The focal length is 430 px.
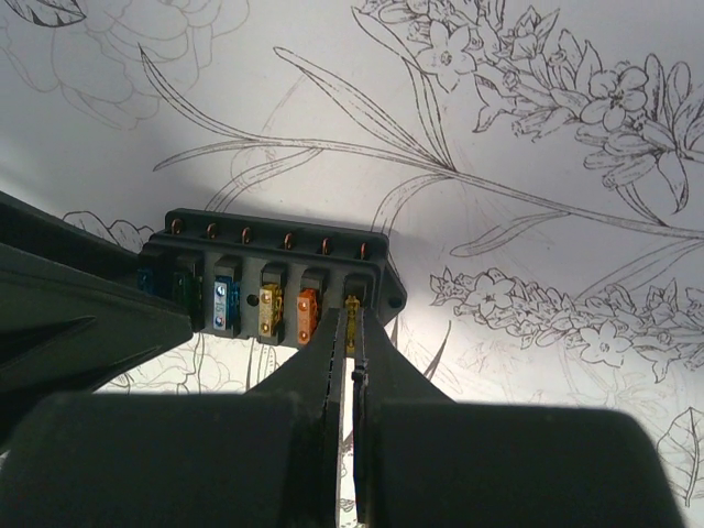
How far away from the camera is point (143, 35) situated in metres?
0.169

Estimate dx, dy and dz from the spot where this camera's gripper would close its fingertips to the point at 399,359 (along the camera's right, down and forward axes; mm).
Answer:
(16, 3, -51)

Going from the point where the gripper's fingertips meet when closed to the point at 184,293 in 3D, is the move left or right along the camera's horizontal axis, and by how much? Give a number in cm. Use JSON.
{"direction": "left", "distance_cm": 5.8}

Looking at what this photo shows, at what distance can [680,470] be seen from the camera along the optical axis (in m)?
0.188

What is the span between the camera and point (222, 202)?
18.4 cm

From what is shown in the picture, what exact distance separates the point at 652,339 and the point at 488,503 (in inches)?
7.18

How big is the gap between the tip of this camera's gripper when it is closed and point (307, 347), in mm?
45

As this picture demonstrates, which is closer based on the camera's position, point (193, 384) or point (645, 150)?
point (645, 150)

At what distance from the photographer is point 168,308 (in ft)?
0.490

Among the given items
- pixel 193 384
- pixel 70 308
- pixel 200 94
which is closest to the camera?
pixel 70 308

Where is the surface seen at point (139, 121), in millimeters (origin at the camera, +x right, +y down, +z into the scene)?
(-90, -60, 179)

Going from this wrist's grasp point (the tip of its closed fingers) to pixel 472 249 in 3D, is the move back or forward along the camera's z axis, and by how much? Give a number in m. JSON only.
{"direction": "forward", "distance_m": 0.025}

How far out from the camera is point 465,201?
0.555 ft

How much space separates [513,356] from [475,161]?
0.084 m

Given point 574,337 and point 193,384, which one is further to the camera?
point 193,384

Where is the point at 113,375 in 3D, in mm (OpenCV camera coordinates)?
(-80, 36, 142)

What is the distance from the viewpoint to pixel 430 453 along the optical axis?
32mm

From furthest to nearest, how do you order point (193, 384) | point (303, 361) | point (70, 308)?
point (193, 384) → point (70, 308) → point (303, 361)

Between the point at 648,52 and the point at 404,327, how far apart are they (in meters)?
0.134

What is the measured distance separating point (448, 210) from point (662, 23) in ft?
0.305

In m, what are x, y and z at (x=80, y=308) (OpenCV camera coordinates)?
(-0.081, 0.012, 0.126)

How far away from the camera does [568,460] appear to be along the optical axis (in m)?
0.032

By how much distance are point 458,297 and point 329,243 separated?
5.9 centimetres

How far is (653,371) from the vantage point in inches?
6.98

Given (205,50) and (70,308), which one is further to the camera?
(205,50)

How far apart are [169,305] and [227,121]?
77 millimetres

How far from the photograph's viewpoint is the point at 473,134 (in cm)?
16.2
